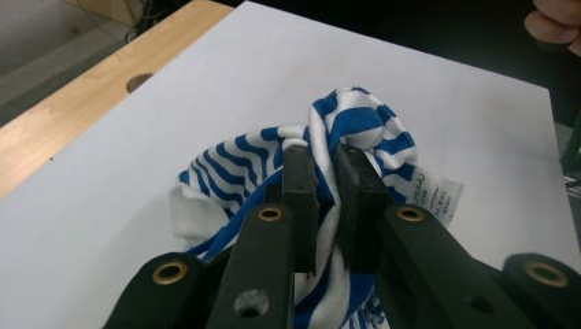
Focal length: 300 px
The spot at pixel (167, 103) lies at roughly 35.1 cm from the camera.
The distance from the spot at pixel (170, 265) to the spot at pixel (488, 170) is 36.6 cm.
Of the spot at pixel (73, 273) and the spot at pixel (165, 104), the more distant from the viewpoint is the spot at pixel (165, 104).
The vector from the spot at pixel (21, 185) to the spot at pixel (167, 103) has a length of 15.9 cm.
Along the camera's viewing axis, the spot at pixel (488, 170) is 33.2 cm out.
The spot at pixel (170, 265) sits 6.1 cm from the camera.
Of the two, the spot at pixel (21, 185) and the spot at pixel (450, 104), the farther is the spot at pixel (450, 104).
